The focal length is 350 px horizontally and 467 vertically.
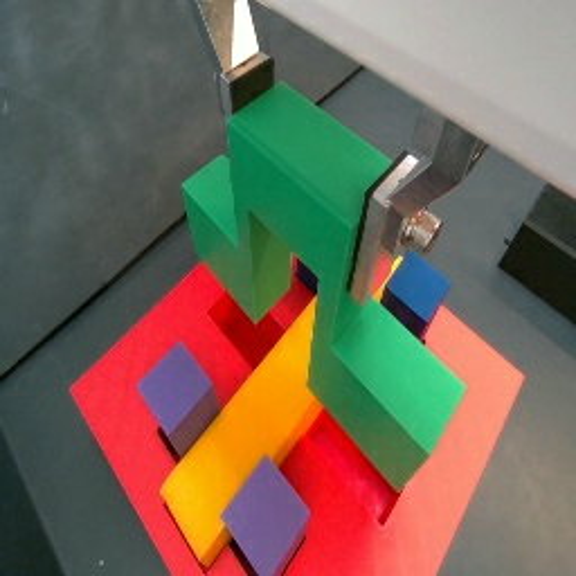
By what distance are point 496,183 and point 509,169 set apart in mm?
29

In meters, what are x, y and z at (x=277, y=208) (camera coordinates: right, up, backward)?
(-0.001, 0.025, -0.140)

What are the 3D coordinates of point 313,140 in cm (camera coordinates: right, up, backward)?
(1.2, 4.3, -13.4)

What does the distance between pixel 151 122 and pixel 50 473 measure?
259 mm

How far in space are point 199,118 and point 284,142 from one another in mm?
291

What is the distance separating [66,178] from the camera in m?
0.325

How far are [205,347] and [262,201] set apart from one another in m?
0.138

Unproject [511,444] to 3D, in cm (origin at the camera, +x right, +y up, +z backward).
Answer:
(18.6, -9.3, -28.2)

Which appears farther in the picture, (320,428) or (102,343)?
(102,343)

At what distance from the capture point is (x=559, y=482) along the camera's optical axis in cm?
26.9

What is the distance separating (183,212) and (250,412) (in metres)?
0.230

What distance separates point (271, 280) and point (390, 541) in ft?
0.440

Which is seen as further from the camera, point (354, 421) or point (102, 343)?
point (102, 343)

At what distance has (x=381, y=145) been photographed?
1.468 feet

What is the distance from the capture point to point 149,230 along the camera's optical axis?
0.367 m

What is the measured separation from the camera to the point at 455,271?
0.359 metres

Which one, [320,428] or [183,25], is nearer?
[320,428]

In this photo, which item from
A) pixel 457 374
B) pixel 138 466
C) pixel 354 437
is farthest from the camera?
pixel 457 374

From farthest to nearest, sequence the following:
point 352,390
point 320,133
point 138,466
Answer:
point 138,466 > point 352,390 > point 320,133

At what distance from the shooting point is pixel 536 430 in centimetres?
28.6

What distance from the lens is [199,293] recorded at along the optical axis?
0.283 m

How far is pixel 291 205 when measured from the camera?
13.3cm

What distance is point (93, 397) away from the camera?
244 millimetres
